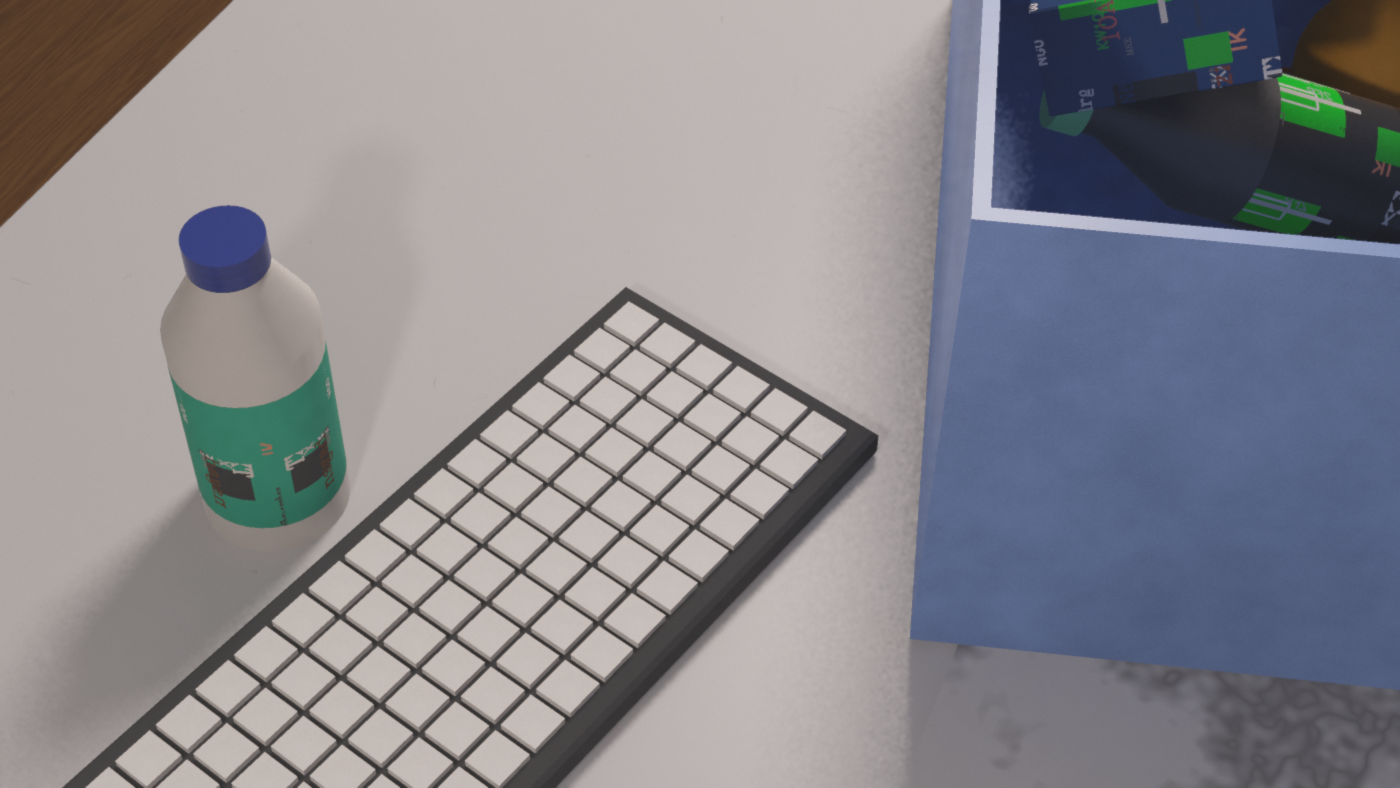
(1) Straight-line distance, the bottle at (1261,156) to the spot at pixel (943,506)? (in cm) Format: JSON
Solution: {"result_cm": 22.0}
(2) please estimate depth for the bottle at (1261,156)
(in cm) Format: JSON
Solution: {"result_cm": 87.4}
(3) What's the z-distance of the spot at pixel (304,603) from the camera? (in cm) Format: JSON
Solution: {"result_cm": 81.6}
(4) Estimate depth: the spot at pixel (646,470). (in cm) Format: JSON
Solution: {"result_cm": 85.9}
